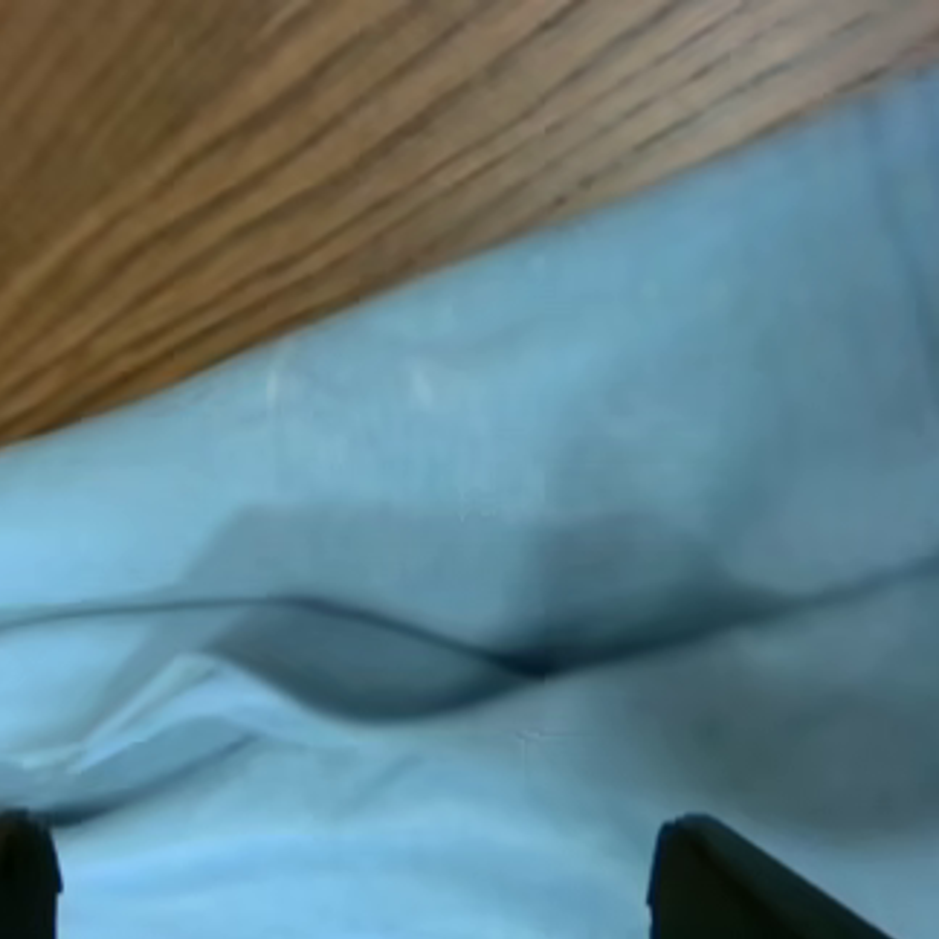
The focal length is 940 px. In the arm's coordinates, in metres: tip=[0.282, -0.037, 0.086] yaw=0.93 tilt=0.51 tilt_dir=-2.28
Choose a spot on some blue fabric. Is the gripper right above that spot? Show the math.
Blue fabric: pixel (670, 526)
Spot straight below the gripper: (612, 529)
Offset right in the picture: about 0.010 m
Offset up in the picture: about 0.003 m
Picture right, in the arm's axes = (cos(yaw), sin(yaw)) = (cos(0.93), sin(0.93)) = (0.598, 0.802)
Picture up, in the arm's axes = (-sin(yaw), cos(yaw)) = (-0.802, 0.598)
Move = offset right * picture right + offset up * picture up = 0.010 * (0.598, 0.802) + 0.003 * (-0.802, 0.598) = (0.004, 0.010) m
Goal = tip + move = (0.282, -0.037) + (0.004, 0.010) = (0.286, -0.027) m
Distance to move = sqrt(0.004^2 + 0.010^2) = 0.011 m
Lined up (within 0.02 m)? 0.011 < 0.02, so yes
